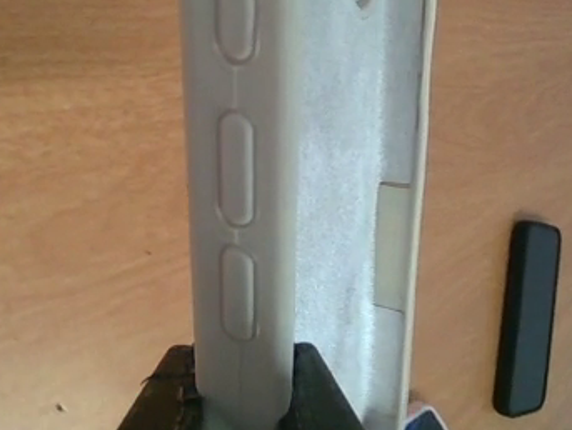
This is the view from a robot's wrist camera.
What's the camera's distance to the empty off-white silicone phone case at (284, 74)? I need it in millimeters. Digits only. 60
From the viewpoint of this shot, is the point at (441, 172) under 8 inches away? no
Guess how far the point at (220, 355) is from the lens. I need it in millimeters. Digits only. 73
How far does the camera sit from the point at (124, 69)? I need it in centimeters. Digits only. 24.6
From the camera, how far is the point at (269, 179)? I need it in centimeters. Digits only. 6.4
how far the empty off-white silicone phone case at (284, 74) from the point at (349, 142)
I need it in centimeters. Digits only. 5.6
